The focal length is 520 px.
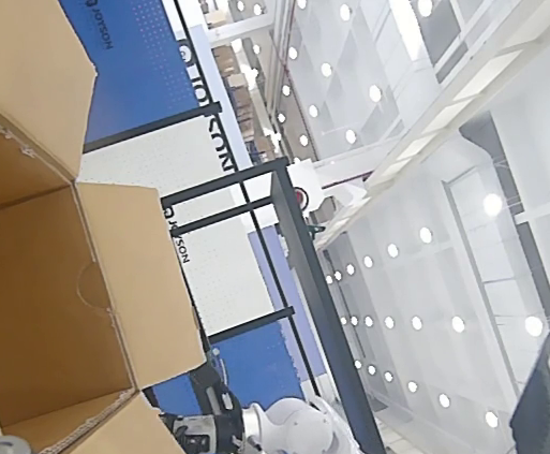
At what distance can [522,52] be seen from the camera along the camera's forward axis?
17.750ft

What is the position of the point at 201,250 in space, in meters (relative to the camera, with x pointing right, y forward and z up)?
(-0.472, 3.321, -0.153)

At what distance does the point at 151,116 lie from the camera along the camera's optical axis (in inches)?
137.02

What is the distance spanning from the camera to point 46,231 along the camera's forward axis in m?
0.542

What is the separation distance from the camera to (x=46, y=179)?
51.6cm

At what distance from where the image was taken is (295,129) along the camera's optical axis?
7244mm

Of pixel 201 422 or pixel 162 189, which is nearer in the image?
pixel 201 422

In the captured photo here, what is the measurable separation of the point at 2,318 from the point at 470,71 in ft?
17.969

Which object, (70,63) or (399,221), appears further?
(399,221)

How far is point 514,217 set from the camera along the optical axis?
583.7 centimetres

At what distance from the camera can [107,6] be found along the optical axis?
3569 mm

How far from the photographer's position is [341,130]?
7.313m

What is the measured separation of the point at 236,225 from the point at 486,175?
3.921 meters

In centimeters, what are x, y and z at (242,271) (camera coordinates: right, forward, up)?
(-20.6, 331.4, -28.3)

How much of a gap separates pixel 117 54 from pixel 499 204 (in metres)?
4.433

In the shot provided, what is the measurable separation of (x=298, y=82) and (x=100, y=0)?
4036 millimetres

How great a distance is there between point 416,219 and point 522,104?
1920 millimetres

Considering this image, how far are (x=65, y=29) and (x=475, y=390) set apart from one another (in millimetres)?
6625

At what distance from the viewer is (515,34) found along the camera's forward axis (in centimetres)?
488.1

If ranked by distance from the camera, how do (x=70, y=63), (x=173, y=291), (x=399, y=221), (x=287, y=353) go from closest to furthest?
(x=70, y=63), (x=173, y=291), (x=287, y=353), (x=399, y=221)

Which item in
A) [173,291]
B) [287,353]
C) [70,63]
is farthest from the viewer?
[287,353]

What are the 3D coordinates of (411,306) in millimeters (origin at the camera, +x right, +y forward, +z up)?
(1898, 7031, -1093)
